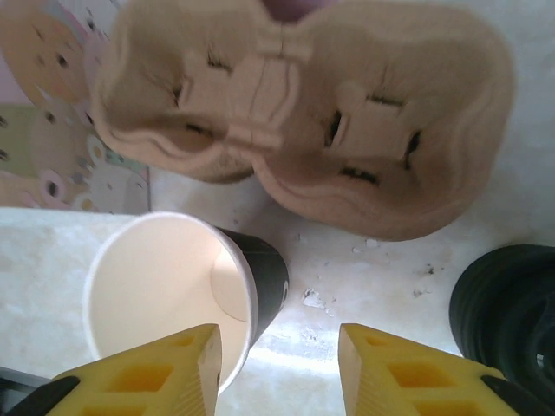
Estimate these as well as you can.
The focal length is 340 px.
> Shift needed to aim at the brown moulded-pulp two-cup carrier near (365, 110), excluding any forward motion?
4.9 centimetres to the right, 4.0 centimetres up
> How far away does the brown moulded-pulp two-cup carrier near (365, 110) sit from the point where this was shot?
19.1 centimetres
